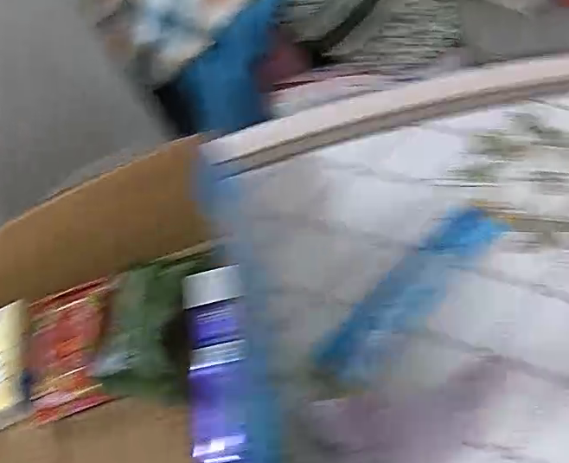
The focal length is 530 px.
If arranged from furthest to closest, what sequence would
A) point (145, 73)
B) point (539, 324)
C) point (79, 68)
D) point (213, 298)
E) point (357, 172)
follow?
1. point (145, 73)
2. point (79, 68)
3. point (357, 172)
4. point (213, 298)
5. point (539, 324)

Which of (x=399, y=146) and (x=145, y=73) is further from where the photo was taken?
(x=145, y=73)

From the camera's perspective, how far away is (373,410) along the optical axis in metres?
0.324

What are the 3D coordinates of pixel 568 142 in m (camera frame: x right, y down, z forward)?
(0.217, -0.082, 0.375)

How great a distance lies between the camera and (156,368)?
1.092ft

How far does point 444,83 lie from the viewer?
16.94 inches

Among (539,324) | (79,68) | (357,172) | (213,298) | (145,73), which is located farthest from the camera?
(145,73)

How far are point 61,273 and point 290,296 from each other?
0.196m

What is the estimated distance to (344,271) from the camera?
1.240ft

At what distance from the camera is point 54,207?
36.2cm

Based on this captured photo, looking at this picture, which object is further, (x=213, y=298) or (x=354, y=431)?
(x=213, y=298)

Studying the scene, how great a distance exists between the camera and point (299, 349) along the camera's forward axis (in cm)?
36.0

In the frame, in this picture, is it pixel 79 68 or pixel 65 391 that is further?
pixel 79 68

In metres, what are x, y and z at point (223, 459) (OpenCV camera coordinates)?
(-0.039, 0.136, 0.301)

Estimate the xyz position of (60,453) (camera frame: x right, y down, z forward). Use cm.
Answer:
(-18.5, 16.7, 37.5)

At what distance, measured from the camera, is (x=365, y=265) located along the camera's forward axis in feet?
1.230

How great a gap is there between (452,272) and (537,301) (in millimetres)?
62

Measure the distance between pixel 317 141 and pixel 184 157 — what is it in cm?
13.2

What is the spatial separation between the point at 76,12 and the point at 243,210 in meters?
0.517

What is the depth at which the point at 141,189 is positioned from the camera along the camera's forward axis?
36.5cm

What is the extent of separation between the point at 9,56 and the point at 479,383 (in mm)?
809

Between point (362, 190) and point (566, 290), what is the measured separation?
6.56 inches

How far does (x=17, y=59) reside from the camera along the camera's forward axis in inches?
29.58
